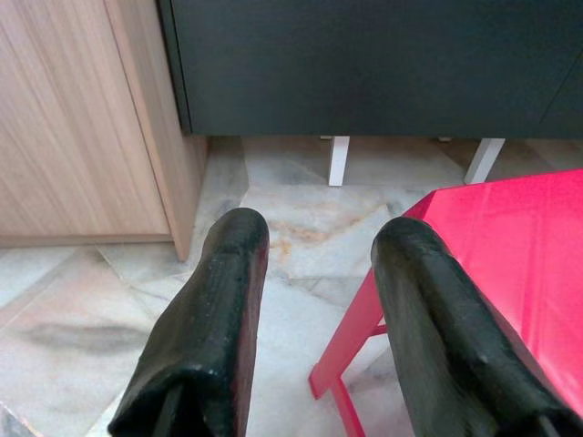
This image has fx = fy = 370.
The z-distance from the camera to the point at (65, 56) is 470 millimetres.
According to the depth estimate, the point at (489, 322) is 61 millimetres from the camera.
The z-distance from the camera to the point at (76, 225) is 685 millimetres.
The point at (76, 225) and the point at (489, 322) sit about 765 millimetres from each other.
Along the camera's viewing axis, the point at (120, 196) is 642 millimetres out.
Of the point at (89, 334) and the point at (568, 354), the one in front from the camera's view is the point at (568, 354).
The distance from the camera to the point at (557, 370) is 206 millimetres.
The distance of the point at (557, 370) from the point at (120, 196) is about 641 millimetres.
